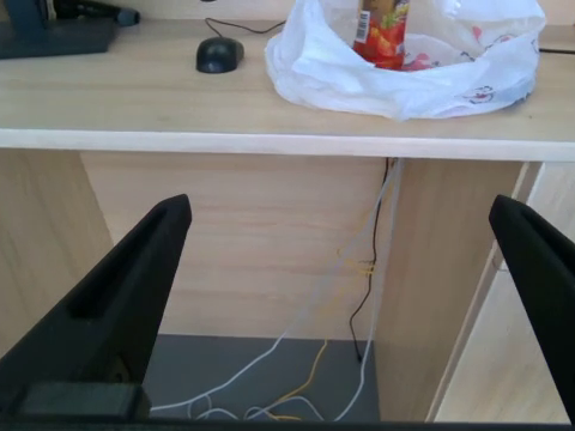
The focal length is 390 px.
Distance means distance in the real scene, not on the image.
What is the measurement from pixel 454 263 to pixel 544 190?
0.202 metres

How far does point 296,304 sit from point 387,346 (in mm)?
310

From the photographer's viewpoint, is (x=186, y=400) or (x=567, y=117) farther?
(x=186, y=400)

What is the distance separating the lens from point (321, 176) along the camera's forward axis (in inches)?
36.05

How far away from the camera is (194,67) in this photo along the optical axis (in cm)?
51.9

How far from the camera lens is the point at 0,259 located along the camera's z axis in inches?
29.65

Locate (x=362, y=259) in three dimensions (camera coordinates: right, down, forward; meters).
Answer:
(0.199, 0.117, 1.034)

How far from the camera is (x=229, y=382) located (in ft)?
3.894

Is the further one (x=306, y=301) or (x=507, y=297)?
(x=306, y=301)

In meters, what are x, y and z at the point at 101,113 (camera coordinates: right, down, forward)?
(-0.180, -0.099, 0.394)

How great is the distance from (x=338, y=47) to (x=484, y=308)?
34.8 cm

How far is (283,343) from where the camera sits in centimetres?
125.3

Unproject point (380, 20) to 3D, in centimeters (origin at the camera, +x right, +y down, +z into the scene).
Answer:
(10.6, -22.1, 44.3)

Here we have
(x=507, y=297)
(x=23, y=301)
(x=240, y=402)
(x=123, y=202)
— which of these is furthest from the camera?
(x=240, y=402)

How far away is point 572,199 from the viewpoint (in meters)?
0.357

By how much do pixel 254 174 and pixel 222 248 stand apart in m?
0.262

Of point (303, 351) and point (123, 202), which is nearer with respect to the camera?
point (123, 202)

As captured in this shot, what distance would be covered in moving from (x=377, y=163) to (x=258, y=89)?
0.496 m

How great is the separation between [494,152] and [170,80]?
0.362 m

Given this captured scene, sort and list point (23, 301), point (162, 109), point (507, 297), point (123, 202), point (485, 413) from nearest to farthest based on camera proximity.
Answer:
1. point (162, 109)
2. point (507, 297)
3. point (485, 413)
4. point (23, 301)
5. point (123, 202)

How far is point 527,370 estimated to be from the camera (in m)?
0.518

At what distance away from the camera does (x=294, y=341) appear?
49.32 inches

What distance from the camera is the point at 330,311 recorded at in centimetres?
118.3
